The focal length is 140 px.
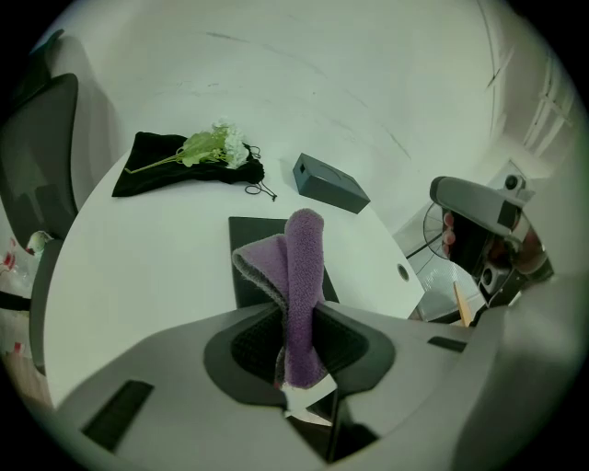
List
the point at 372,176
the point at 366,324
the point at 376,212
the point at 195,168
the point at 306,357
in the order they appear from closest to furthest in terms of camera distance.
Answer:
the point at 366,324 → the point at 306,357 → the point at 195,168 → the point at 372,176 → the point at 376,212

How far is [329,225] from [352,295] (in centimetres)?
17.9

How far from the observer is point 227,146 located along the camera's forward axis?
246mm

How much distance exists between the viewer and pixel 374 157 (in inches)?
22.56

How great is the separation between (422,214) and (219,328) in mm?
2205

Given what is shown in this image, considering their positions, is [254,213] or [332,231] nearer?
[254,213]

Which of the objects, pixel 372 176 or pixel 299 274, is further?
pixel 372 176

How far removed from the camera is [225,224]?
22.1cm

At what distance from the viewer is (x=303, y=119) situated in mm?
370

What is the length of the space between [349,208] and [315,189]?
0.511ft

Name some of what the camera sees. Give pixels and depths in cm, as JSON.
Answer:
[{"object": "purple cloth", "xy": [304, 268], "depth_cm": 10.0}]

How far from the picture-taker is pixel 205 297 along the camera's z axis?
145 millimetres

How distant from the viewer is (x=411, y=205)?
1.127 m

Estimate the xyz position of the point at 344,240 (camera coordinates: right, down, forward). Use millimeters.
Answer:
(127, 12, 344)

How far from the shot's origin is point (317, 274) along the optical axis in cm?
10.1

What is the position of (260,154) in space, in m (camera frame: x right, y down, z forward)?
(-0.118, -0.284, 0.434)

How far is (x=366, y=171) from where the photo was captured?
63.7cm

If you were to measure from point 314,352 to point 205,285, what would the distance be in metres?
0.146
